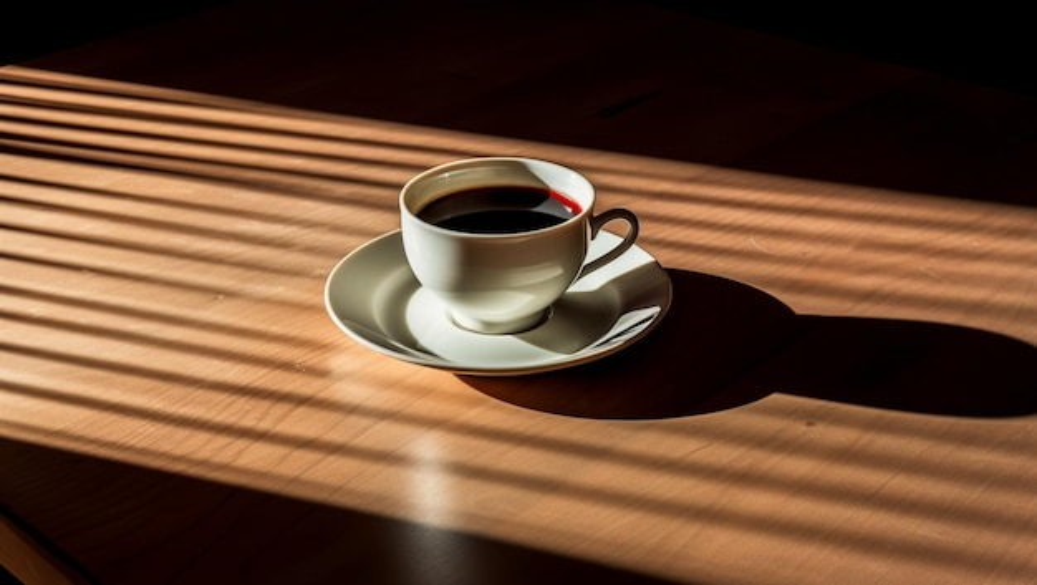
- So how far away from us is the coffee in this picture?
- 34.8 inches.
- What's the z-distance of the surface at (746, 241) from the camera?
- 38.1 inches.
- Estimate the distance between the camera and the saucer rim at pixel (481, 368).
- 32.8 inches.
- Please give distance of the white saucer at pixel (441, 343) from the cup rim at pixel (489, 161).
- 3.4 inches.
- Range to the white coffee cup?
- 33.0 inches.
